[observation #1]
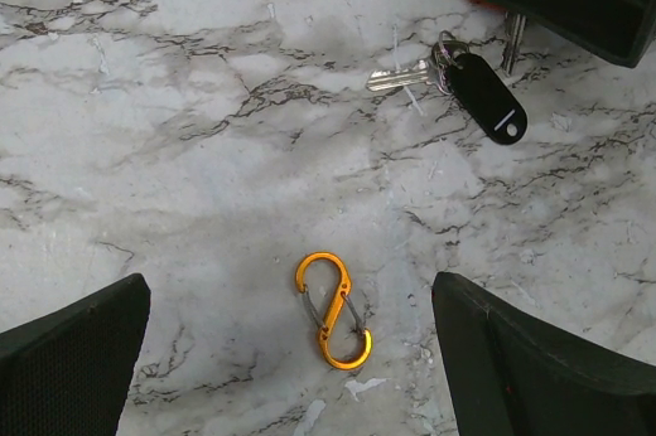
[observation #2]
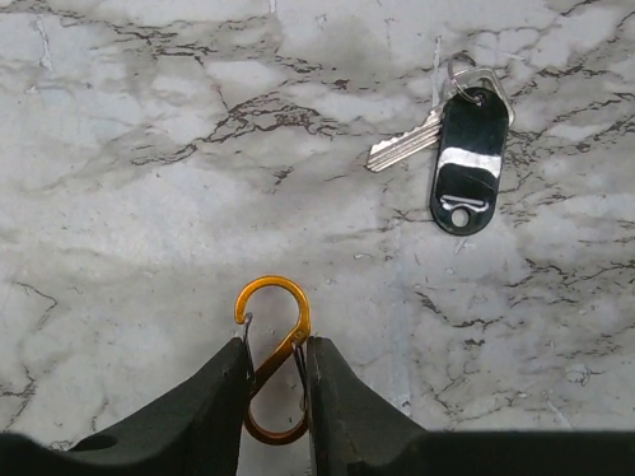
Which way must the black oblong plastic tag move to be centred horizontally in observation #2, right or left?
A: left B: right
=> A
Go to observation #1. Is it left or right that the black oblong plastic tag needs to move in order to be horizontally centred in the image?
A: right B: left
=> B
